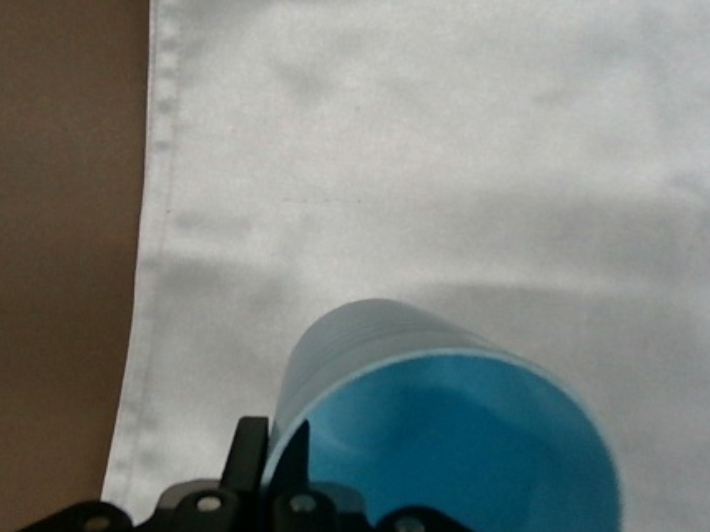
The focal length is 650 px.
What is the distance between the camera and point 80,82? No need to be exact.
11 in.

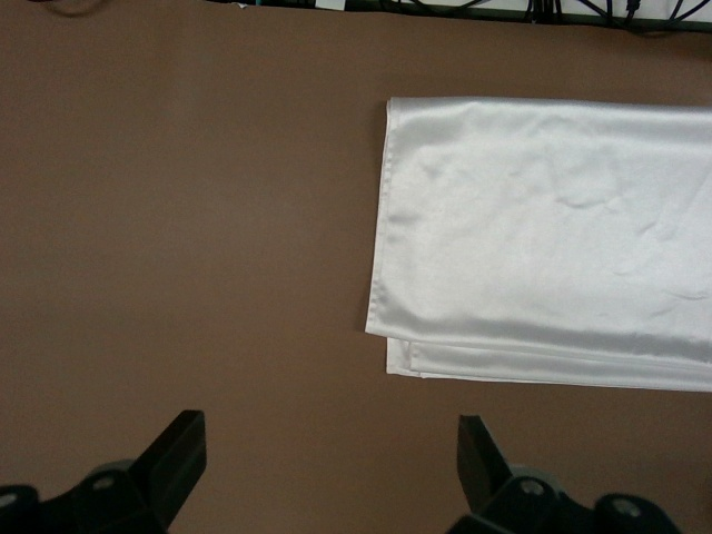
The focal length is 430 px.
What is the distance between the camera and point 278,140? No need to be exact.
22 in.

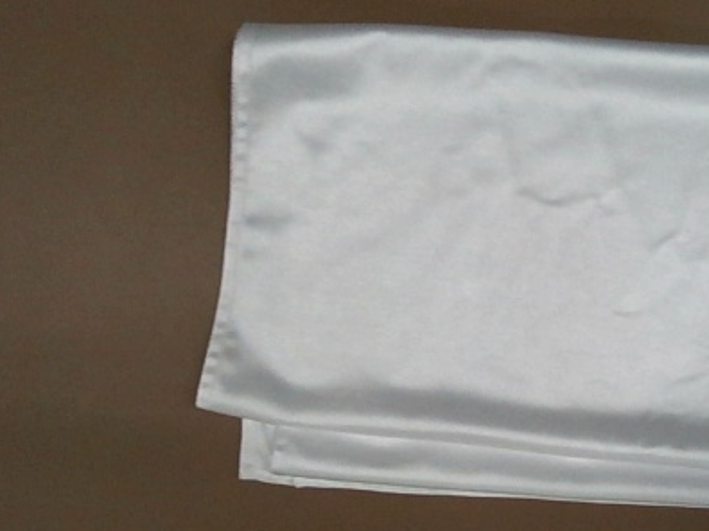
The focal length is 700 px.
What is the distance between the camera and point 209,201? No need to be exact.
23 in.

